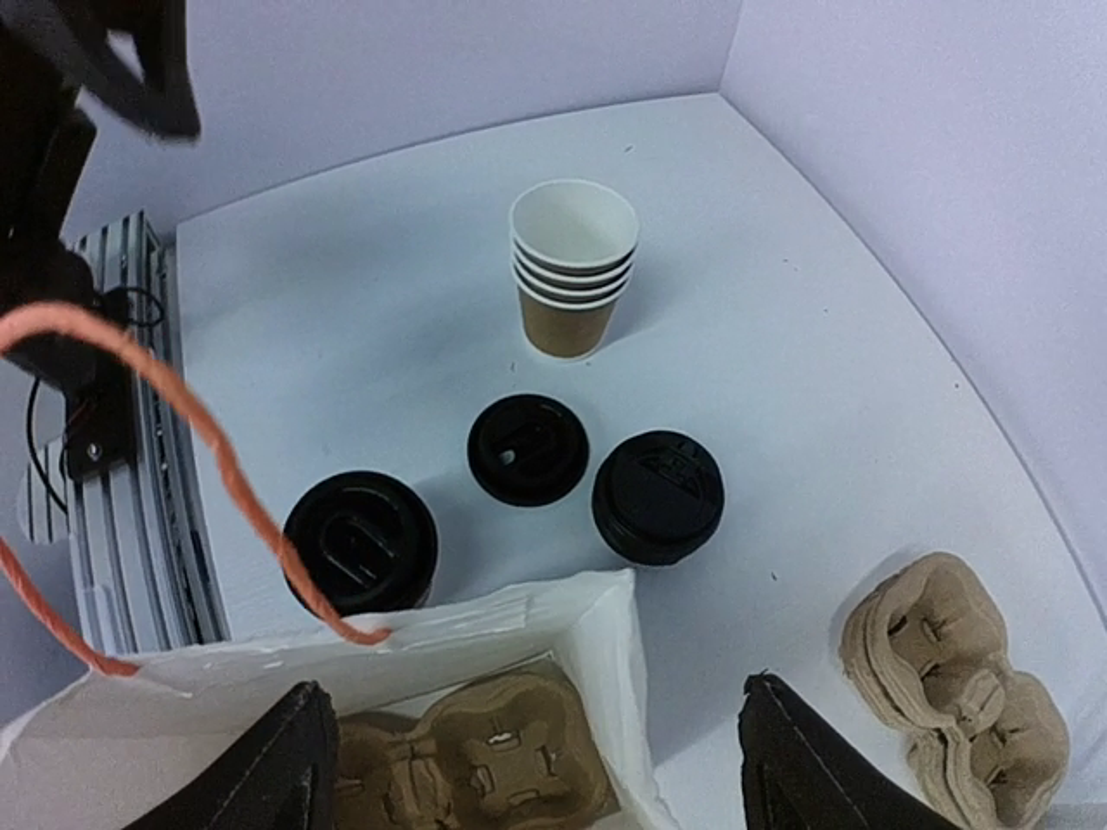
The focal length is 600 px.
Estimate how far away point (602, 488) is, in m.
0.398
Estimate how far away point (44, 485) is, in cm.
39.0
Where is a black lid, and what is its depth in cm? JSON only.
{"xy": [528, 445], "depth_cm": 42.8}
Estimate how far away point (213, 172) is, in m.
0.527
